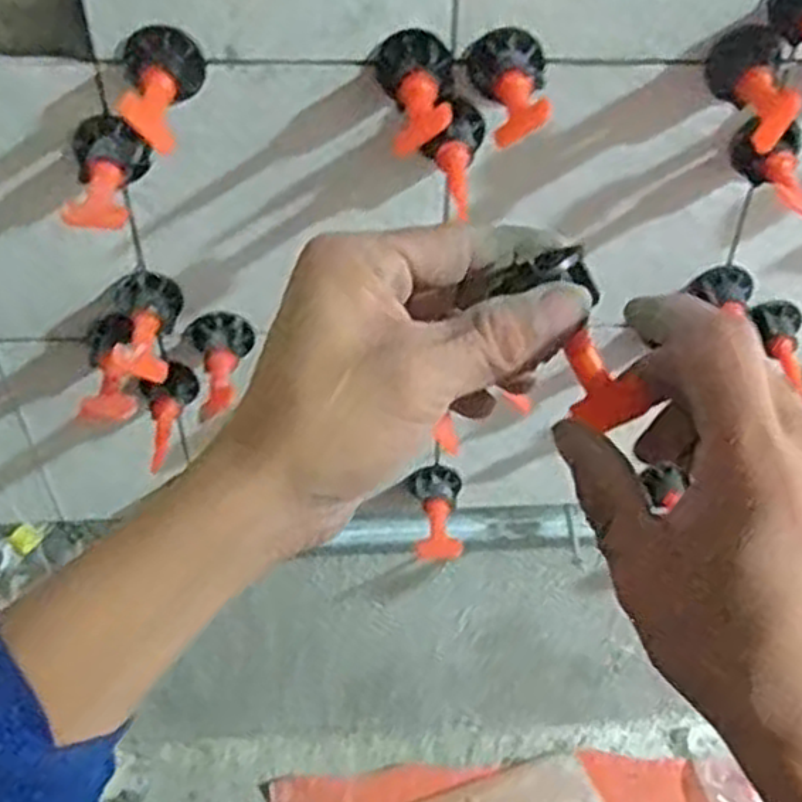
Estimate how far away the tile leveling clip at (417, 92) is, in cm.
39.8
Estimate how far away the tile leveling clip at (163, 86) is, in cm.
39.7
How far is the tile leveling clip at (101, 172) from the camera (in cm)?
41.6
